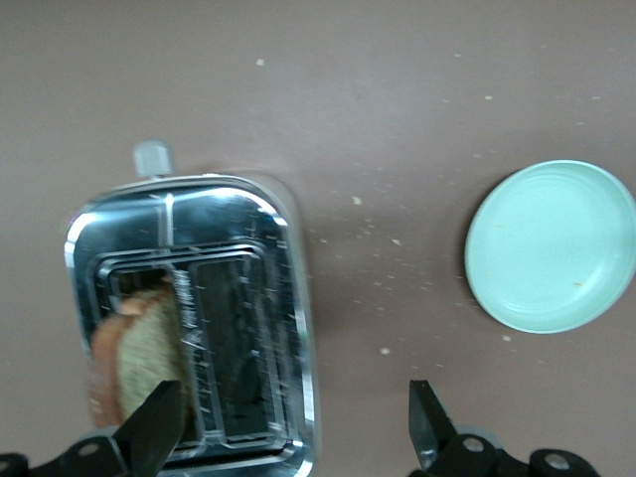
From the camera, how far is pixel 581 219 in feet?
1.43

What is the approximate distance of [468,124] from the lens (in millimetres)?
416

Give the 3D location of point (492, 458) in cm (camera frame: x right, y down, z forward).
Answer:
(4.4, 5.6, 9.8)

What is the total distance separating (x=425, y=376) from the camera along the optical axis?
0.47 meters

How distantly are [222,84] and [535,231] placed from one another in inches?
14.92

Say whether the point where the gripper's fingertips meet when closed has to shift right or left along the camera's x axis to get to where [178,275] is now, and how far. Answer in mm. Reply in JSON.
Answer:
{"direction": "left", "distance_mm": 82}

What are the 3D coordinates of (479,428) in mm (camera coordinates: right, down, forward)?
(202, 238, 488)

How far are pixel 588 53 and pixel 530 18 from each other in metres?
0.08

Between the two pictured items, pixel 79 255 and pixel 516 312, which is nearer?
pixel 79 255

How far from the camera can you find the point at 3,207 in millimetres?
406

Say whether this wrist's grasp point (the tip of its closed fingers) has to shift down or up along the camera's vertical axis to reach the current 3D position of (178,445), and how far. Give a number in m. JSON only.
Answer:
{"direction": "down", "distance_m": 0.081}

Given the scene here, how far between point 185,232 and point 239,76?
0.22 m

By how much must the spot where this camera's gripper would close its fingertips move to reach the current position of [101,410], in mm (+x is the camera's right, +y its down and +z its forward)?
(-113, 33, 51)

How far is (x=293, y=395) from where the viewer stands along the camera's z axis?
10.58 inches

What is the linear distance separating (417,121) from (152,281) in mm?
308

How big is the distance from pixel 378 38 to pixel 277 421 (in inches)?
14.59

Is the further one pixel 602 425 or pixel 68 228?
pixel 602 425

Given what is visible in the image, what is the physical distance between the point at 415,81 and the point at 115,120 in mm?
316

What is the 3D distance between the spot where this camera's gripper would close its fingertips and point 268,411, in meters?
0.12

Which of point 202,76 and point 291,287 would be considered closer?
point 291,287

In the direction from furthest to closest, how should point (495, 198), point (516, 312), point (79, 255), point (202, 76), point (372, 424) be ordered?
point (372, 424), point (516, 312), point (495, 198), point (202, 76), point (79, 255)

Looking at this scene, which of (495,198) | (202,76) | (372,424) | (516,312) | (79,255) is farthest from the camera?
(372,424)

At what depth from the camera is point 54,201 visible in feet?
1.34

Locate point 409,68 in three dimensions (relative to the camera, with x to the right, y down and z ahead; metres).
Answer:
(0.093, -0.183, 0.402)

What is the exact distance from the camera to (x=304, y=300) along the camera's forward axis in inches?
10.47

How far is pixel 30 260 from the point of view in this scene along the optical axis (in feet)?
1.37

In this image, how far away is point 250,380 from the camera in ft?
0.87
